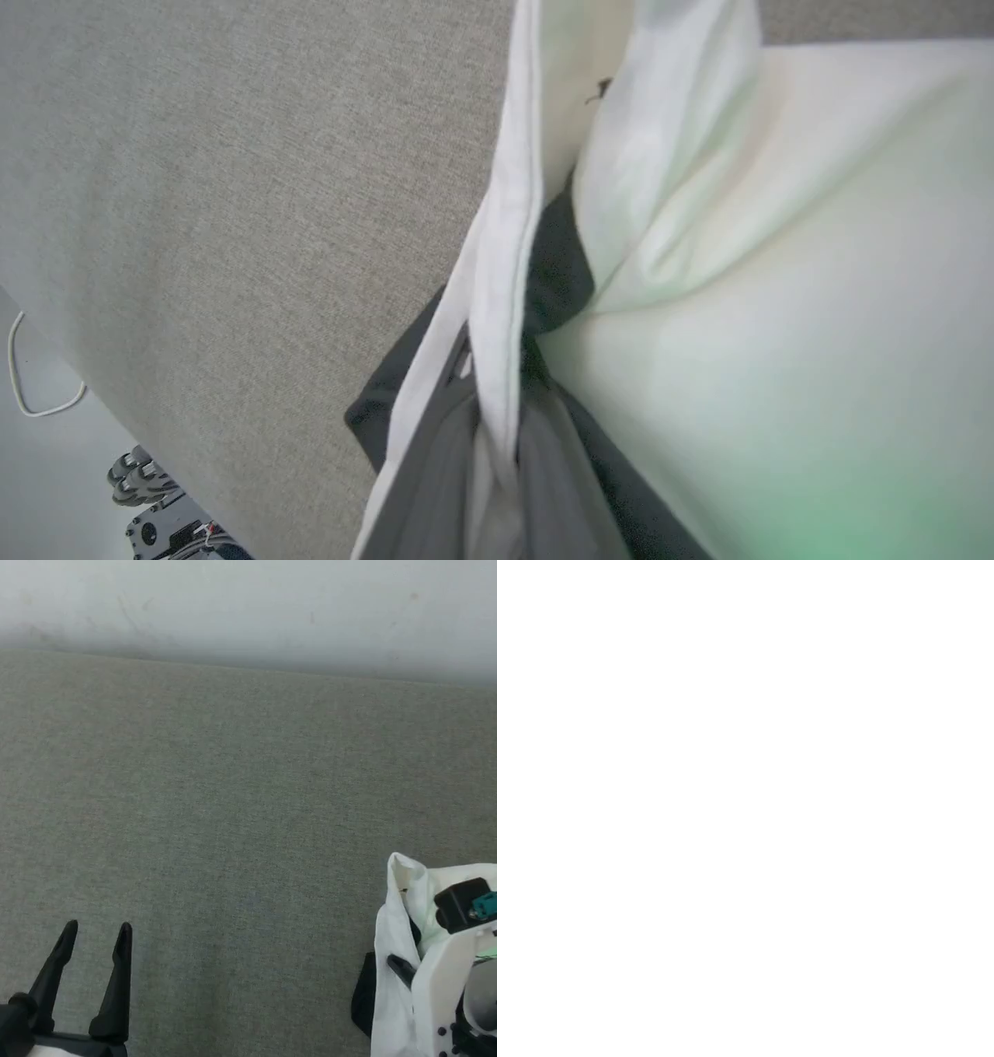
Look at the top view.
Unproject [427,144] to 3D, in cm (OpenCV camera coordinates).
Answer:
(-2.3, -4.6, 13.3)

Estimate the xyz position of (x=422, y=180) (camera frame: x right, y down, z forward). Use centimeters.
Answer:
(-2.4, -3.3, 13.2)

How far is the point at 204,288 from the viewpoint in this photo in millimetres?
156

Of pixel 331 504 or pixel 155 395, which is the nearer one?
pixel 331 504

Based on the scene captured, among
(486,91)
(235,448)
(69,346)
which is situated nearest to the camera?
(486,91)

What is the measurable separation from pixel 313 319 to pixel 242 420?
55 mm

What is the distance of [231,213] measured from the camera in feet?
0.502

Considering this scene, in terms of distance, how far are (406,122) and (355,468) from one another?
12.5cm

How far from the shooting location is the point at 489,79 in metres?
0.131

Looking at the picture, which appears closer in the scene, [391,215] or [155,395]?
[391,215]

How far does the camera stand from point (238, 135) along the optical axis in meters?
0.155

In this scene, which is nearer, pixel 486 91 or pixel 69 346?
pixel 486 91

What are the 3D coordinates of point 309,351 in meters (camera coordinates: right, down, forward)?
(-0.067, 0.027, 0.140)

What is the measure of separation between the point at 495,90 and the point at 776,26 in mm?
89

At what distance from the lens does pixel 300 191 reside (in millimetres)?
144

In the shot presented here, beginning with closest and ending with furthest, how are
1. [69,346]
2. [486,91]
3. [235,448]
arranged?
[486,91] < [235,448] < [69,346]

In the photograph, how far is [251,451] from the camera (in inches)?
5.94

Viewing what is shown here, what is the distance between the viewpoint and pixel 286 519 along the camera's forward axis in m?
0.149

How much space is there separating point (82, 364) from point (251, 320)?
126 mm

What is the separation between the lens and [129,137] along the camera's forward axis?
0.574 feet

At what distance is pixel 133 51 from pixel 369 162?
0.157m

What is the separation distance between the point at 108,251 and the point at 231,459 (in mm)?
117

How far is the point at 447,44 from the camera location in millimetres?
137
